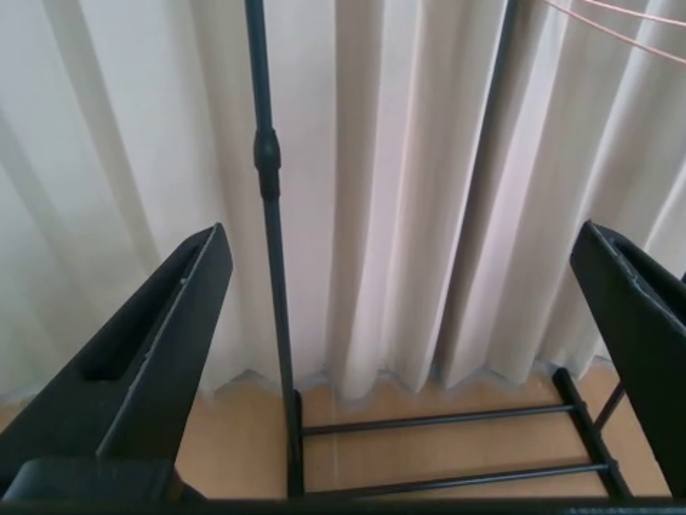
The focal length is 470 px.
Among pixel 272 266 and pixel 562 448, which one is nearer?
pixel 272 266

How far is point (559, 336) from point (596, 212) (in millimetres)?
395

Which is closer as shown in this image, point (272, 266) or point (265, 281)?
point (272, 266)

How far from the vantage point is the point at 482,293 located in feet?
3.416

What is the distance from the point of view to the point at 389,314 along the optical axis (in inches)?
45.08

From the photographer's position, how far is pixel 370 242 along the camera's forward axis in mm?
934

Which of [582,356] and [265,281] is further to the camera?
[582,356]

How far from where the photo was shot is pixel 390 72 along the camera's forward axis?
28.92 inches

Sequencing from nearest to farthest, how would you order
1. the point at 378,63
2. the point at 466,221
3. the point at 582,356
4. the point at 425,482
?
the point at 378,63
the point at 466,221
the point at 425,482
the point at 582,356

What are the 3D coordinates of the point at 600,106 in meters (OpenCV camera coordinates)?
(0.439, -0.257, 0.771)

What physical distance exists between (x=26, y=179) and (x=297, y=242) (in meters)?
0.492

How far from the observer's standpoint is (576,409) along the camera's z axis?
1211 millimetres

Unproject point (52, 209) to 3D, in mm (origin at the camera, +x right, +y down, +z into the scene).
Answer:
(-537, -89, 900)

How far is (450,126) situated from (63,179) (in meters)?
0.691

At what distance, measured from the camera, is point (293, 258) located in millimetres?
986

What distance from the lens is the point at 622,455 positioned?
1130 mm

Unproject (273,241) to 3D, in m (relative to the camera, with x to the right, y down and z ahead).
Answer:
(-0.098, -0.024, 0.684)

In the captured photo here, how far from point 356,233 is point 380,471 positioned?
595 millimetres

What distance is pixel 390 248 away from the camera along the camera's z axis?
1015 millimetres

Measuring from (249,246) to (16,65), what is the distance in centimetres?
47.9

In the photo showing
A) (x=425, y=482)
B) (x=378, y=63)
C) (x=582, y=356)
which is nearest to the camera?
(x=378, y=63)

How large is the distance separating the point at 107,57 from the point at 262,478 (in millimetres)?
919

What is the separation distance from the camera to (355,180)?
855 millimetres
